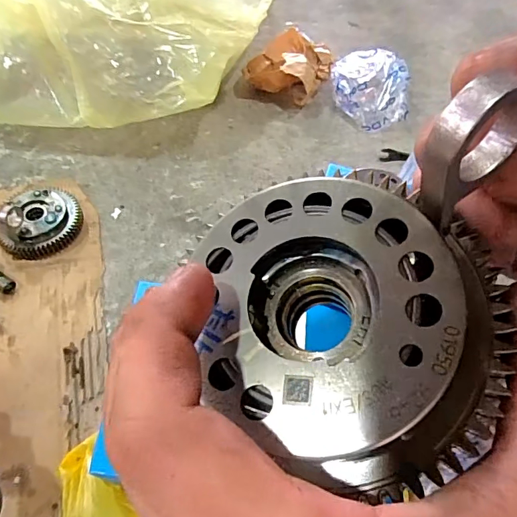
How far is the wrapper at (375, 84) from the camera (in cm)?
69.6
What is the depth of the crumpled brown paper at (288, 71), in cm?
70.4
